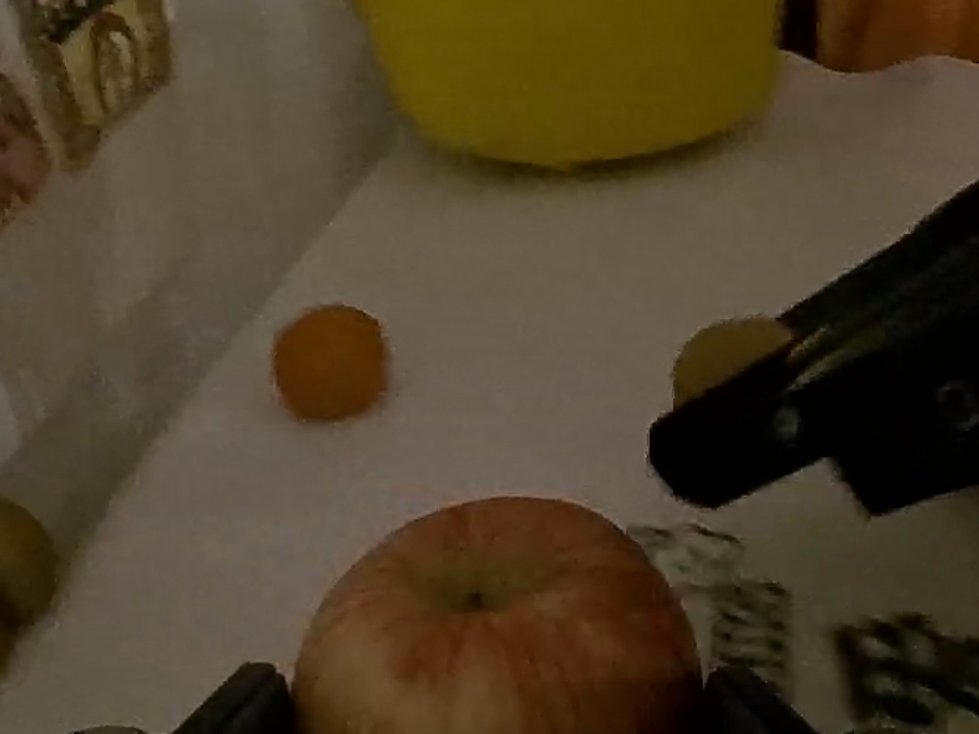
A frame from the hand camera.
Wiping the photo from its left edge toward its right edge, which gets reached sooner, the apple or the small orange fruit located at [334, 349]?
The small orange fruit
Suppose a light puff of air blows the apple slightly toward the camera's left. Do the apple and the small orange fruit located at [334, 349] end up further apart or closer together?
Closer together
